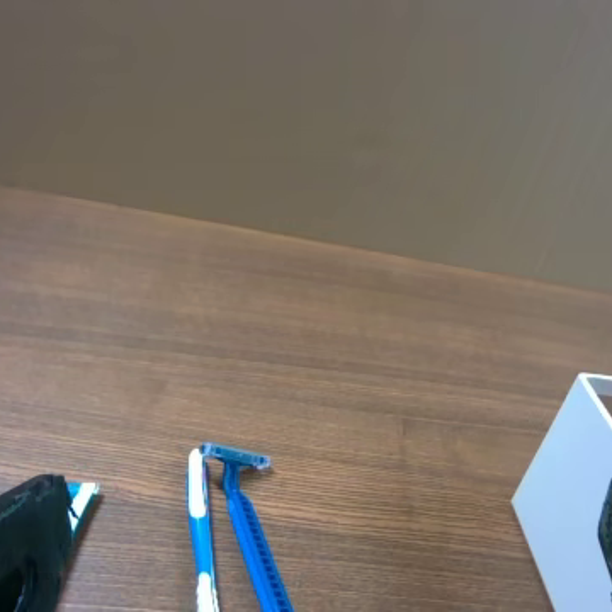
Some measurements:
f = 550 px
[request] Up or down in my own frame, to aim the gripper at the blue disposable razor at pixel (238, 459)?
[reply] Down
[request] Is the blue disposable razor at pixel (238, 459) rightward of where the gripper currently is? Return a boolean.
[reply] False
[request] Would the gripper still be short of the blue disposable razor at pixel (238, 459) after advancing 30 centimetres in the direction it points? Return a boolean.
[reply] False
